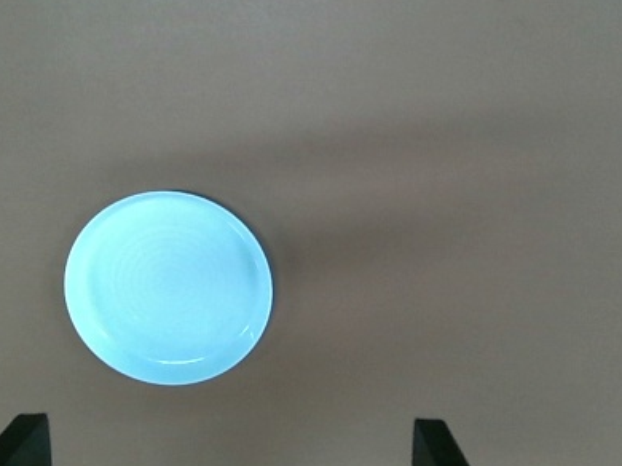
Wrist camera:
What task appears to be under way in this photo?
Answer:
Possibly approaching a plate
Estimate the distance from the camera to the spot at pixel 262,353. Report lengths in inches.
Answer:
23.3 inches
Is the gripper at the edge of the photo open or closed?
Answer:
Open
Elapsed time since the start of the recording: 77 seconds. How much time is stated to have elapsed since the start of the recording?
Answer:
The stated elapsed time is 77 seconds.
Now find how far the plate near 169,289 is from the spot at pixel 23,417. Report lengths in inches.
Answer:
16.3 inches
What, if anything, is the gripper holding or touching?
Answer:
Nothing visible
